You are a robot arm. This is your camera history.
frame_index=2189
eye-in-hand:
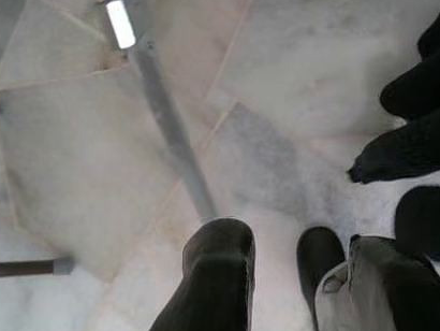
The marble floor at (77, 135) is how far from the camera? Somewhere near 68 cm.
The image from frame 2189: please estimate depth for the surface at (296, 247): Depth: 62 cm.
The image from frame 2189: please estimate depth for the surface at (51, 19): 70 cm, roughly.
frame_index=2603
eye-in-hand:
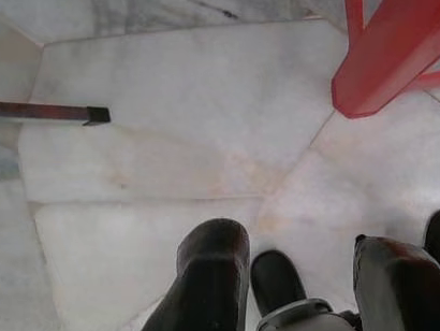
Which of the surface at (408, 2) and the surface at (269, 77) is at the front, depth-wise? The surface at (408, 2), I think.
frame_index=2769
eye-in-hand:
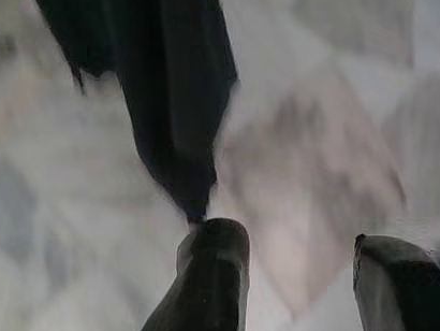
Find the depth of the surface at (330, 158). The surface at (330, 158) sits about 80 cm away.
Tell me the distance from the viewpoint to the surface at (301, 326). Approximately 66 cm.
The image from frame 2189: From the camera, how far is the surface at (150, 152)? 66 cm from the camera.
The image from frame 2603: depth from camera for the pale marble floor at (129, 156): Depth: 67 cm.
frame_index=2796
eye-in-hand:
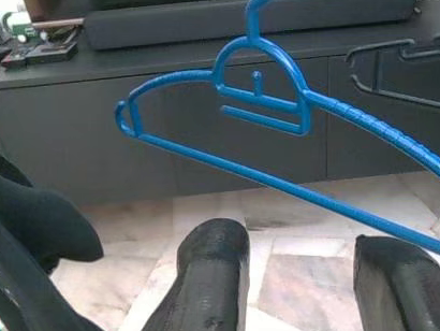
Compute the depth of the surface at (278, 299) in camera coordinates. Roughly 105 cm.
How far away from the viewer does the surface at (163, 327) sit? Estimated at 6 cm.
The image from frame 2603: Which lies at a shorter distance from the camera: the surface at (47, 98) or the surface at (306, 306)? The nearer one is the surface at (306, 306).
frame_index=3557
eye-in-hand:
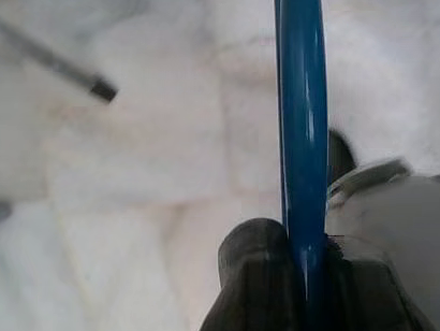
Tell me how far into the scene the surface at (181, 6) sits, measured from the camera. Maybe 61 cm.
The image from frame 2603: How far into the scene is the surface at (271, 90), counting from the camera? That's 66 cm.
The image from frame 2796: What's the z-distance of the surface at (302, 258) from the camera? 115 cm from the camera.
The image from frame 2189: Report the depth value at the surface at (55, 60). About 69 cm from the camera.
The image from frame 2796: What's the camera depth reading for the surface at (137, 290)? Somewhere near 114 cm.
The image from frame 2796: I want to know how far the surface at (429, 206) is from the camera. The camera is 126 cm from the surface at (429, 206).
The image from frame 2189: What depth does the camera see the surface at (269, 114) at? I'd say 64 cm.
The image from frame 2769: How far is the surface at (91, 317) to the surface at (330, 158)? Close to 49 cm.
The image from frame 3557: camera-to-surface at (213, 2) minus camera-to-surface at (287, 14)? Depth difference is 52 cm.
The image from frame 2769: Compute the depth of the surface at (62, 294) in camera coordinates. Maybe 69 cm.
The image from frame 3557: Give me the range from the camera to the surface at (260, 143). That's 61 cm.
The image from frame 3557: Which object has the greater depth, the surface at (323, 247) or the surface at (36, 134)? Farther: the surface at (36, 134)
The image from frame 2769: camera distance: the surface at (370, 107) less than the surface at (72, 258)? No
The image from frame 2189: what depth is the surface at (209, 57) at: It's 66 cm away.
